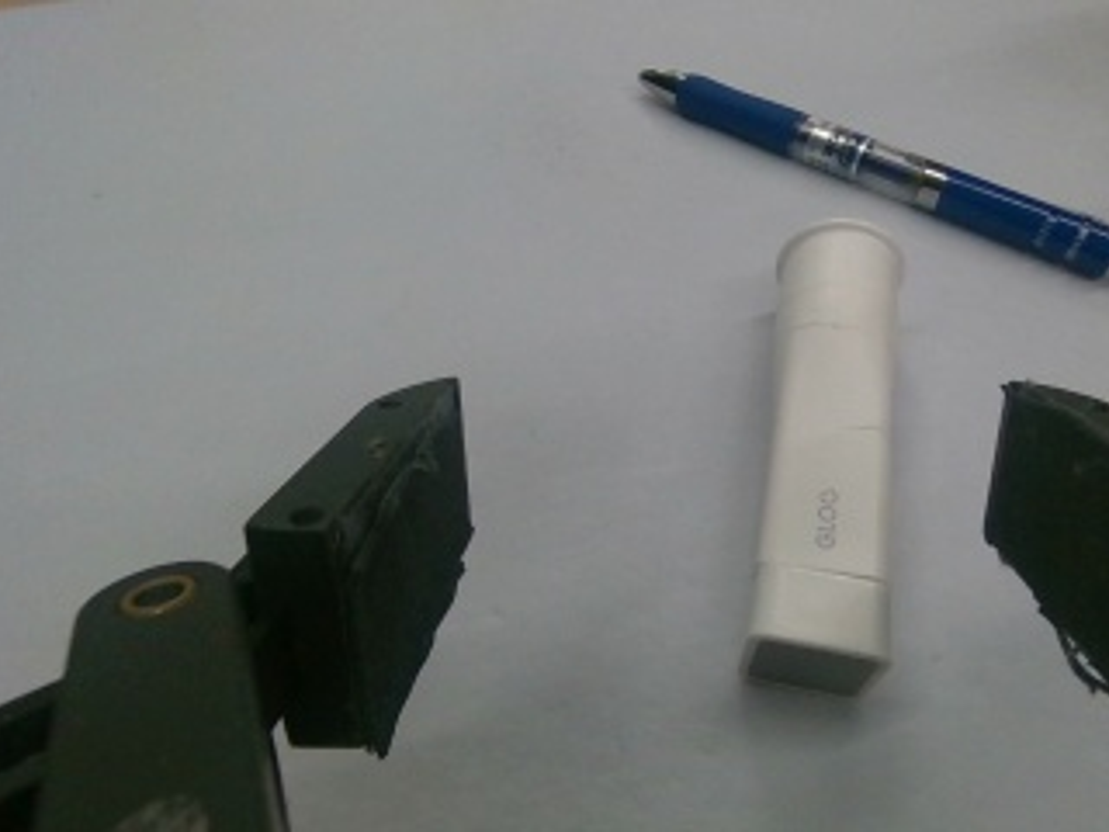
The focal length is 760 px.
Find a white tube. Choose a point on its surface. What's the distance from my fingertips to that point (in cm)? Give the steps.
Where the fingertips would meet: pixel (718, 429), depth ≈ 11.2 cm
White tube: pixel (826, 459), depth ≈ 12.3 cm
Forward = object depth − fingertip depth = 12.3 − 11.2 = 1.1 cm
Right of the fingertips ≈ 1.9 cm
Down from the fingertips ≈ 0.5 cm
Straight-line distance = √(forward² + right² + down²) = √(1.1² + 1.9² + 0.5²) = 2.3 cm
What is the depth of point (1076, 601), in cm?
8.1
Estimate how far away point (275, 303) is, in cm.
17.5
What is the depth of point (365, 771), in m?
0.112
